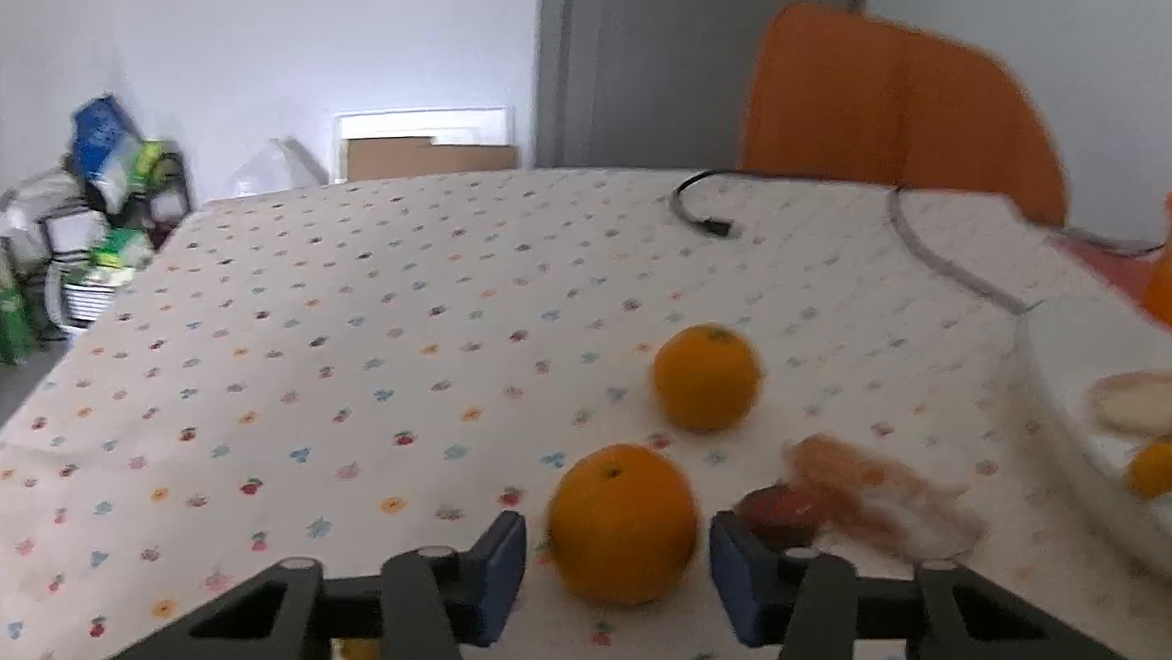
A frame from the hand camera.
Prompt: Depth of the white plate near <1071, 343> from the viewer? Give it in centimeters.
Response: About 26 centimeters.

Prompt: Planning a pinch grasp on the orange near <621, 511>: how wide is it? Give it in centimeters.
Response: About 4 centimeters.

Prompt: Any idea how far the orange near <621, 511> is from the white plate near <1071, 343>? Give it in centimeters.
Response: About 25 centimeters.

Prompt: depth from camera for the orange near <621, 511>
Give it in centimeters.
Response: About 15 centimeters.

